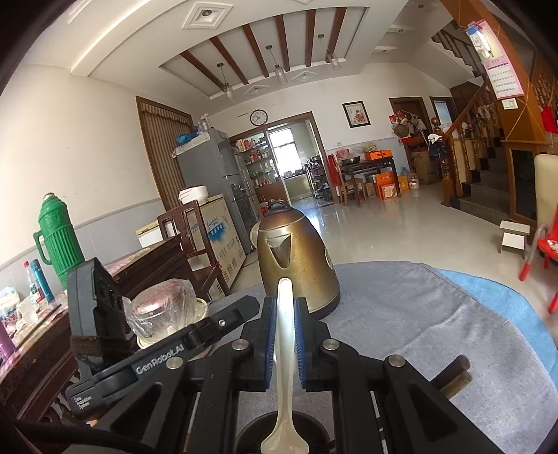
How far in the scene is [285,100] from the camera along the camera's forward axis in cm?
351.1

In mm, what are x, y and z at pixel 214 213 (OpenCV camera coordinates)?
(-675, -316, 2049)

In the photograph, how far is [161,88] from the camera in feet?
6.387

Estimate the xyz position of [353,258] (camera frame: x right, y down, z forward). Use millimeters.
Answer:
(652, 114, 1876)

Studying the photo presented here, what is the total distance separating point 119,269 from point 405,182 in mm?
4268

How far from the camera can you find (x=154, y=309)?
1.046 feet

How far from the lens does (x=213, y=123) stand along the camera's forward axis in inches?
146.66

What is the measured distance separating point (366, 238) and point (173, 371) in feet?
7.649

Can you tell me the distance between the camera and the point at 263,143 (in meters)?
3.972

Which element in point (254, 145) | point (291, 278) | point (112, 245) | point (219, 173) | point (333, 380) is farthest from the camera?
point (254, 145)

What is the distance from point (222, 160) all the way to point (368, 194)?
2.736 metres

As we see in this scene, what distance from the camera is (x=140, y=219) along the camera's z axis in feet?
5.672

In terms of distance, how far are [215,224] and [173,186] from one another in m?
0.943

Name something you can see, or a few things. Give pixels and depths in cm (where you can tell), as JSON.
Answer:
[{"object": "plastic-covered container", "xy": [163, 314], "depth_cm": 32.1}, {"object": "dark holder", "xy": [254, 429]}, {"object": "white spoon", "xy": [284, 349], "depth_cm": 11.3}, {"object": "green thermos", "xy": [59, 238]}, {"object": "kettle", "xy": [296, 265], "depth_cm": 37.0}]

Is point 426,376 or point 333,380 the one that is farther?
point 426,376

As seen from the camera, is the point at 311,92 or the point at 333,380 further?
the point at 311,92

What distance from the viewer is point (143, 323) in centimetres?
31.1

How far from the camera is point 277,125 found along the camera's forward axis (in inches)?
147.68
